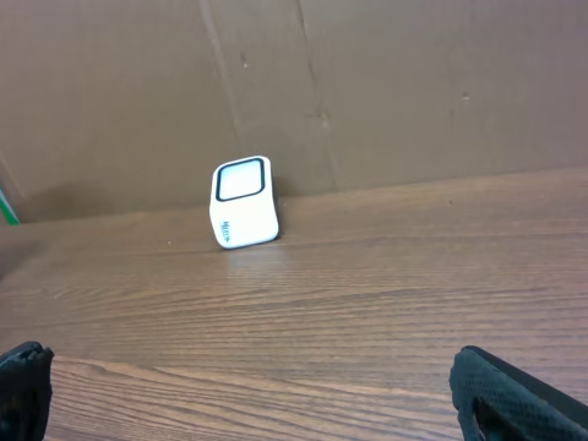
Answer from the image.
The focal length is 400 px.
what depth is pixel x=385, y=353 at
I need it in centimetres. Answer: 33.1 cm
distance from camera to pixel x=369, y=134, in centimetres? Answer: 59.3 cm
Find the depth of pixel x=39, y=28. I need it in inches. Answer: 25.9 in
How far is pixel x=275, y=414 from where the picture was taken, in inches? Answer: 11.8 in
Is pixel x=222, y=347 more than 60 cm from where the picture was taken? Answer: nope
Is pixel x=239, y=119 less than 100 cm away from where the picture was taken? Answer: yep
